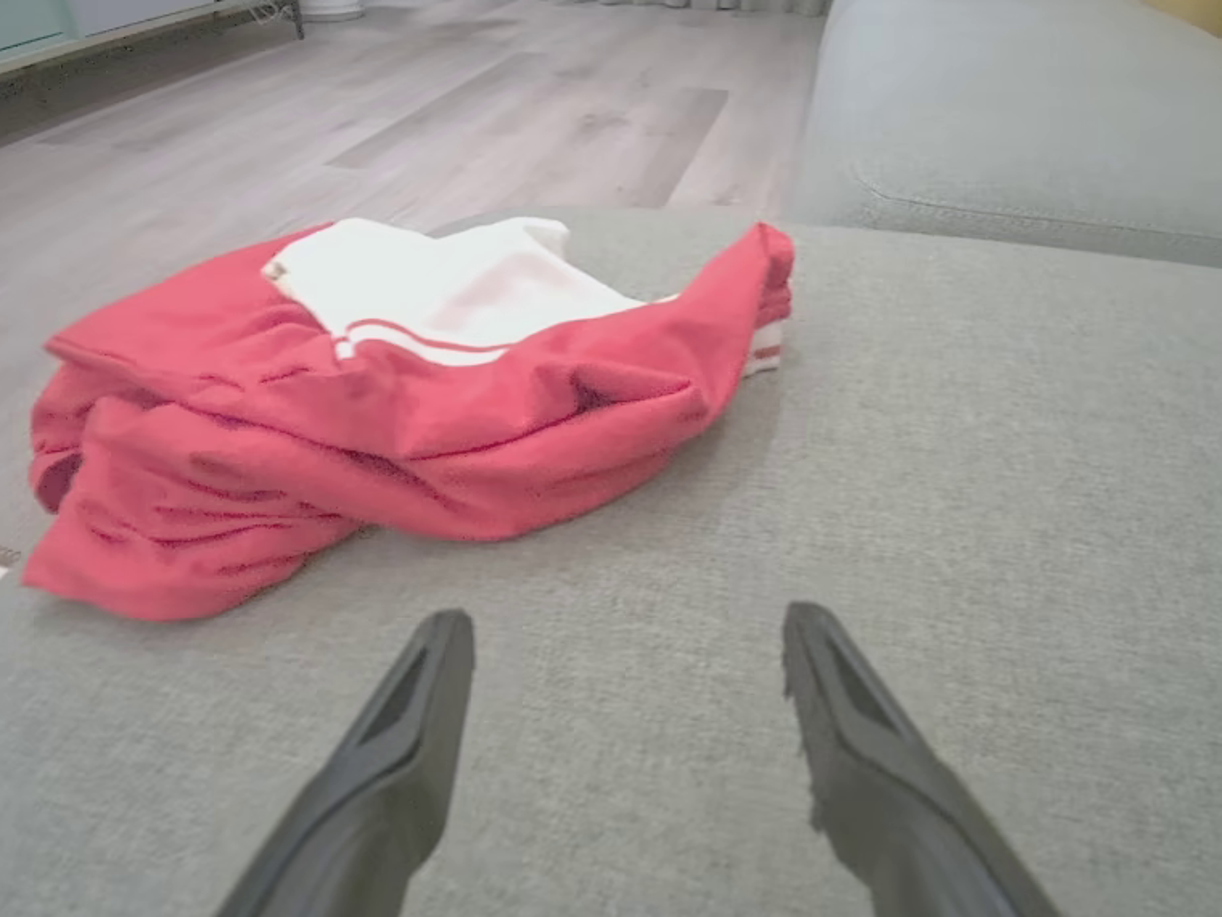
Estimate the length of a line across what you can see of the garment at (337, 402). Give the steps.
True size ~ 26.5 cm
Edges: (33, 481), (786, 286)
Apparent size = sqrt((786 - 33)**2 + (481 - 286)**2) = 778 px
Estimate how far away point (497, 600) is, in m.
0.20
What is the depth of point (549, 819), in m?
0.17
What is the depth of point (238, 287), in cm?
25.2
